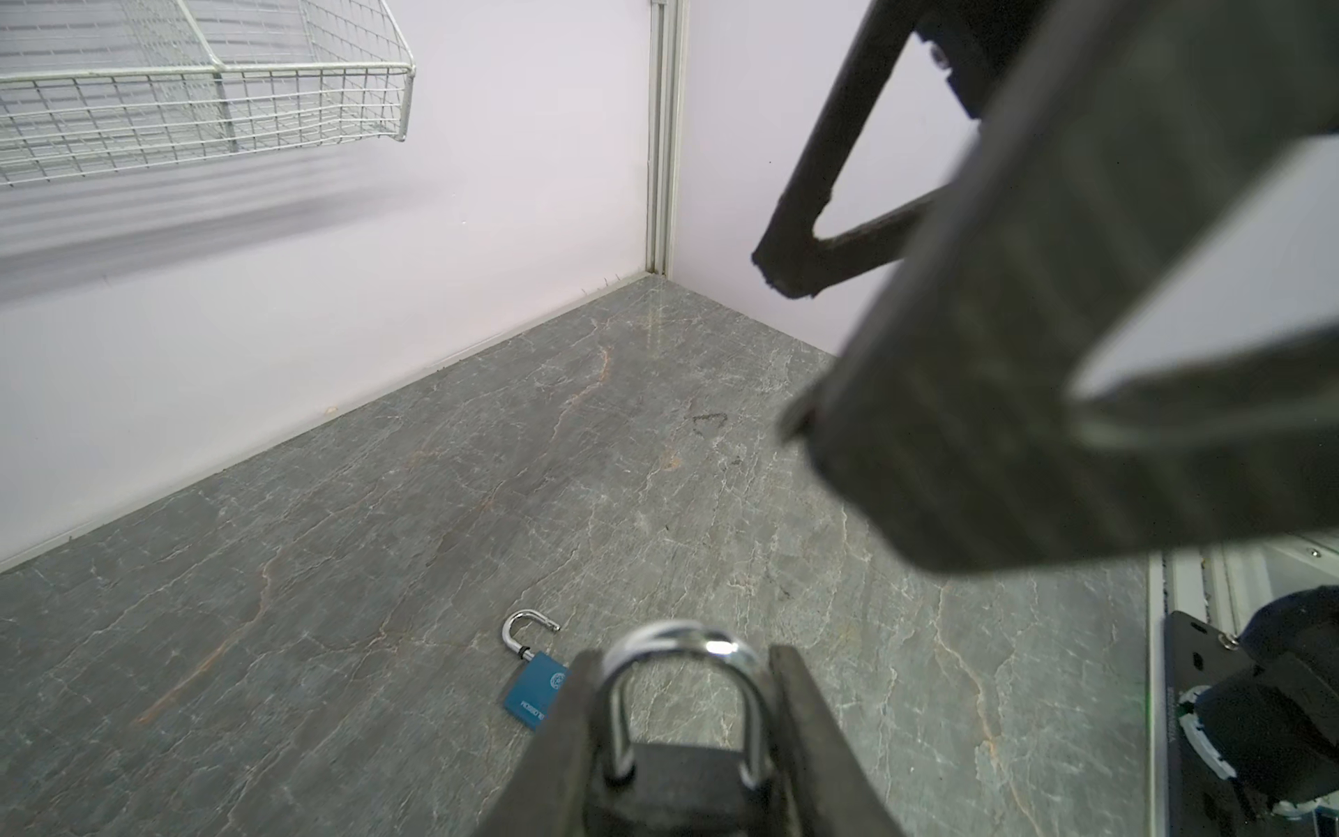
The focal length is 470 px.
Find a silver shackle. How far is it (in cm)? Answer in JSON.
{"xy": [671, 637], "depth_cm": 6.9}
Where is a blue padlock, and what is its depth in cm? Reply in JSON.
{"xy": [537, 687], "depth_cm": 30.9}
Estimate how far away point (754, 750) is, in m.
0.076
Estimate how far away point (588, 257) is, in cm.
74.4
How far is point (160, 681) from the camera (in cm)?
31.0
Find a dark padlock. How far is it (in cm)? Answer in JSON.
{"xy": [662, 789], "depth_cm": 7.4}
